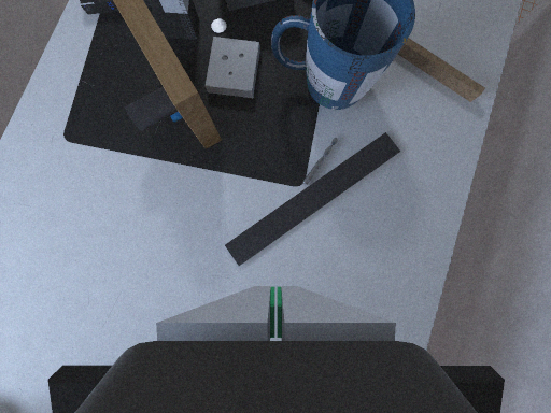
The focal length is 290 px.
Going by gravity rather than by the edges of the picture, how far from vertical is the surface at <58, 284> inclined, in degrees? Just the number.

90

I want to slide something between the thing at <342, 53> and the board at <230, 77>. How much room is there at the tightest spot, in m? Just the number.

0.034

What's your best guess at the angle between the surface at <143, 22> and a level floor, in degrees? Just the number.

0

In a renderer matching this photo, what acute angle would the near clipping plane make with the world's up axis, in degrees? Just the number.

83

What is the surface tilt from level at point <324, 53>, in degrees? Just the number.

89

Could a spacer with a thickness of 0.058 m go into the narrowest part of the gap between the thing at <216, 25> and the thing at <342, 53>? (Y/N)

Y

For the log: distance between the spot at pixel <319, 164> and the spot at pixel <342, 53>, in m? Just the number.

0.135

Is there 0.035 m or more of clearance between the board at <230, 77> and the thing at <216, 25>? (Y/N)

N

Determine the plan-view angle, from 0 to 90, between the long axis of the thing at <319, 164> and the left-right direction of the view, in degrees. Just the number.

55

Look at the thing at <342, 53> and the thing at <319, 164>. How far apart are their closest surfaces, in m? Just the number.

0.038

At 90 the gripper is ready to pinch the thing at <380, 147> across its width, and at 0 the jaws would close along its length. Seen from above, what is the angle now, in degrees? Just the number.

35

